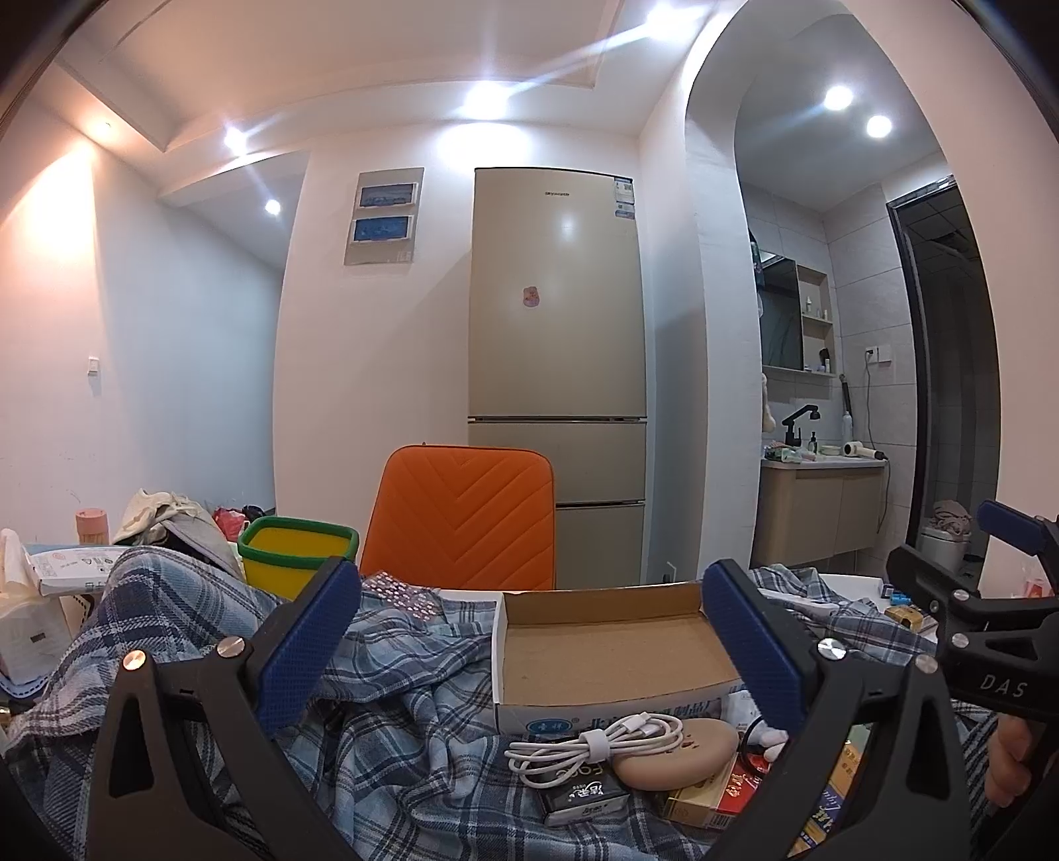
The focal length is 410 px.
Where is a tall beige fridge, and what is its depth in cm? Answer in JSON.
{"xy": [556, 294], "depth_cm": 113.3}
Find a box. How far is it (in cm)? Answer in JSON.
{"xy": [586, 659], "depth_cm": 34.4}
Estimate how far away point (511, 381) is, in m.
1.133
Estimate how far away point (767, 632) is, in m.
0.069
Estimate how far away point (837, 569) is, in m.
1.712
